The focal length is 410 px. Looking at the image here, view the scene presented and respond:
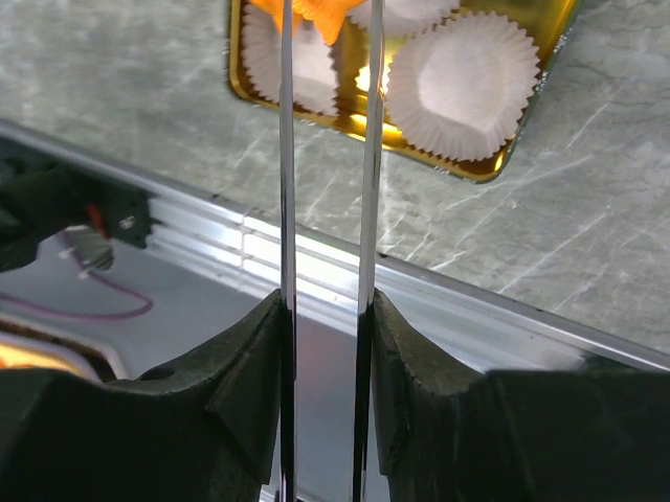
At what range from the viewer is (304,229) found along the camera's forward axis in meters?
0.351

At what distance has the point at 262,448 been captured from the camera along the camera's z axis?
0.299 ft

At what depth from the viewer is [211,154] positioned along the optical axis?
0.344 metres

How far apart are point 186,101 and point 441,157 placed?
209mm

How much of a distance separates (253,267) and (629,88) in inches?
12.37

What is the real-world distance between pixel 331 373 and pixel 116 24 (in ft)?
1.199

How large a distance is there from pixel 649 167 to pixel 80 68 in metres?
0.430

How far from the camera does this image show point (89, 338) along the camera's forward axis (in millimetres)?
574

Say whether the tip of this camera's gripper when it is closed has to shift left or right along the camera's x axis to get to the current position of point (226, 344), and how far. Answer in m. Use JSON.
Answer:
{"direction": "left", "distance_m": 0.021}

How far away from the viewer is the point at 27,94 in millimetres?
385

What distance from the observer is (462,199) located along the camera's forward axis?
0.944 ft

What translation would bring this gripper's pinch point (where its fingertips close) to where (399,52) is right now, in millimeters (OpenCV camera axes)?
(37, -127, 77)

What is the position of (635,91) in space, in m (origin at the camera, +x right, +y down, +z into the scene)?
(0.160, -0.086, 0.222)

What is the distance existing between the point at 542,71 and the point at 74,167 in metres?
0.413

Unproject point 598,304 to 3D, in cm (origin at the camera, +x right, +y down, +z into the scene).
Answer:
(18.3, 4.0, 29.2)

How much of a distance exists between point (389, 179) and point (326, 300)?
0.139m

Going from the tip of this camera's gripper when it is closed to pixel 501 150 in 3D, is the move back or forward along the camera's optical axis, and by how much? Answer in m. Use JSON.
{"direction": "forward", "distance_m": 0.076}

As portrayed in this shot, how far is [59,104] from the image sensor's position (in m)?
0.376

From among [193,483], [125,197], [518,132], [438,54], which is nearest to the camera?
[193,483]

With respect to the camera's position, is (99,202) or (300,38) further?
(99,202)

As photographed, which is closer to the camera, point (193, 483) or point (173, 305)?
point (193, 483)

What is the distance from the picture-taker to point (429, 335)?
36.1cm

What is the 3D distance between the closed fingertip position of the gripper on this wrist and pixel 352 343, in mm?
261

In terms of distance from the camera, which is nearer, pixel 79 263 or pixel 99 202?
pixel 99 202

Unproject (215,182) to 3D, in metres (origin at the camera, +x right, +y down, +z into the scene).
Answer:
(-0.111, -0.058, 0.359)

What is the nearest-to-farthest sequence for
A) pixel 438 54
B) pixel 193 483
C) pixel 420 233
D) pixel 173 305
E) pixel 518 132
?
pixel 193 483
pixel 518 132
pixel 438 54
pixel 420 233
pixel 173 305

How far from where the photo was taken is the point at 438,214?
301 millimetres
